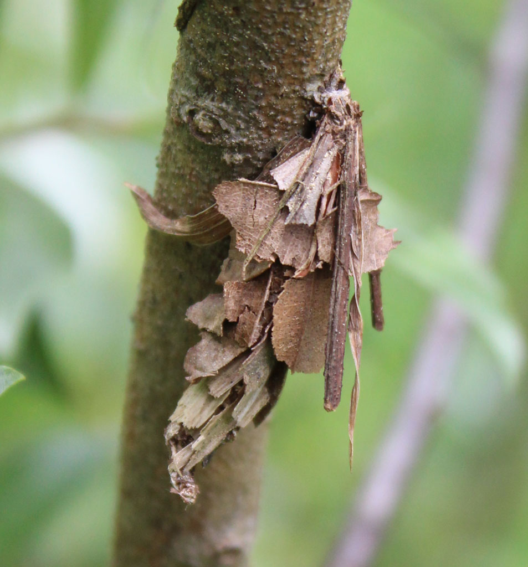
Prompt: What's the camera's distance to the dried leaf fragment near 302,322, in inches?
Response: About 3.7 inches

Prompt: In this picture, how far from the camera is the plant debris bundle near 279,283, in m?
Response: About 0.094 metres

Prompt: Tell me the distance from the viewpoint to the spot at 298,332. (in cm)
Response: About 9.4 centimetres

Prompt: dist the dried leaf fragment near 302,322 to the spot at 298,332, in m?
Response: About 0.001 metres

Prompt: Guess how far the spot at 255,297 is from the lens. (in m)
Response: About 0.094 metres

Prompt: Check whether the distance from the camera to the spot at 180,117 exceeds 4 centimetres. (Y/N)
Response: Y

